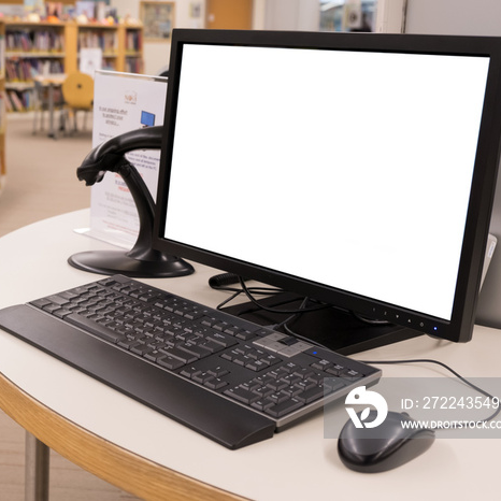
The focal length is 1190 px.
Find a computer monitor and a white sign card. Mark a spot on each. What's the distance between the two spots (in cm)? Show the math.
Computer monitor: at (338, 169), depth ~ 135.1 cm
White sign card: at (117, 120), depth ~ 184.8 cm
Gap across the image ~ 28.7 cm
Depth gap = 184.8 - 135.1 = 49.7 cm
Straight-line distance = sqrt(gap across the image**2 + depth gap**2) = sqrt(28.7**2 + 49.7**2) = 57.4 cm
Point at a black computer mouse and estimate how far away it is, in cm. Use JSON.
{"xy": [383, 443], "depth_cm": 110.9}
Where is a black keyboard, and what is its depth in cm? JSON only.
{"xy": [187, 356], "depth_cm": 129.2}
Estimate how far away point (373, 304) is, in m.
1.308
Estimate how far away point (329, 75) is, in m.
1.356
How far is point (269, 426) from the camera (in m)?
1.159
